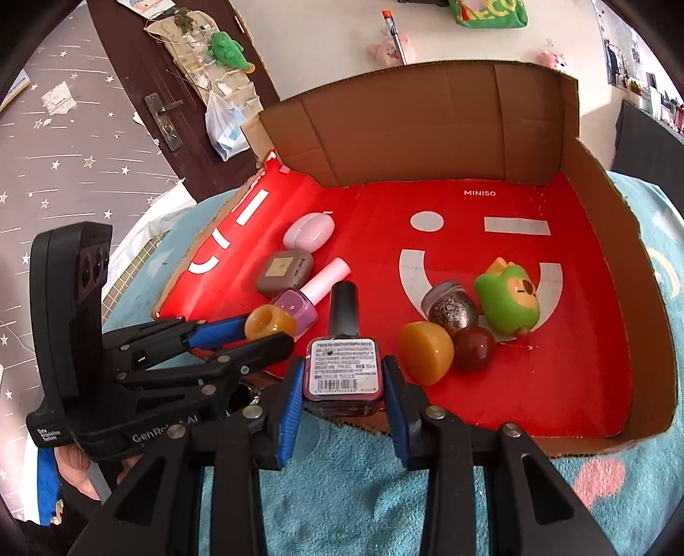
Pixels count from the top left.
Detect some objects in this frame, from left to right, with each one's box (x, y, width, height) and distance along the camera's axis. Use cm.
white plastic bag: [205, 92, 44, 70], 76.2 cm
pink egg-shaped case: [283, 213, 52, 40], 24.2 cm
orange round object: [398, 321, 56, 65], 12.9 cm
dark red ball: [452, 325, 44, 44], 12.8 cm
green plush toy: [474, 257, 66, 80], 12.6 cm

